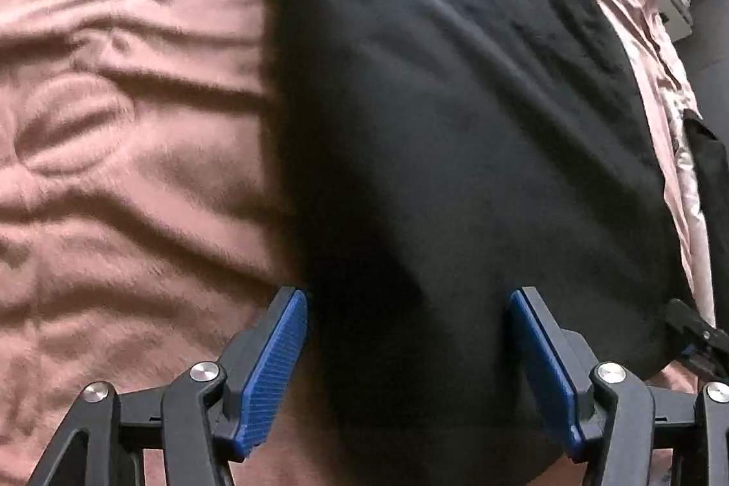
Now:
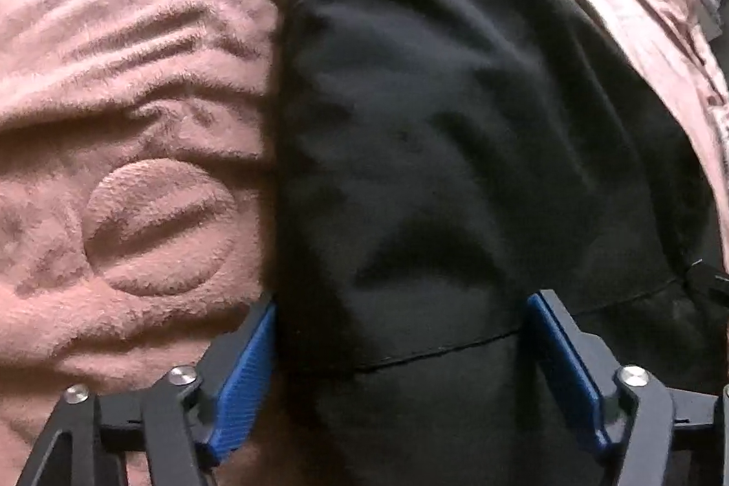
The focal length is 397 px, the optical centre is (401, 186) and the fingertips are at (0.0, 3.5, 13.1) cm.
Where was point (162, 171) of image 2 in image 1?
[82, 83]
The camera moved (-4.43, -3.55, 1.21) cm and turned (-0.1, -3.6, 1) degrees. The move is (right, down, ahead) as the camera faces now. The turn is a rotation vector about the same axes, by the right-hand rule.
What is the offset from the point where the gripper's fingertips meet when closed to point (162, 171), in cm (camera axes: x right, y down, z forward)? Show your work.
Same point in image 1: (82, 83)
Lens distortion: too large to triangulate
Estimated depth ~ 11.6 cm
Right of the camera ~ -8.0 cm
Down from the camera ~ -0.5 cm
From the fingertips = (right, down, depth) - fingertips = (-8.0, -0.5, 11.6) - (0.0, 3.5, 13.1) = (-8.0, -4.0, -1.5) cm
Between the fingers? no
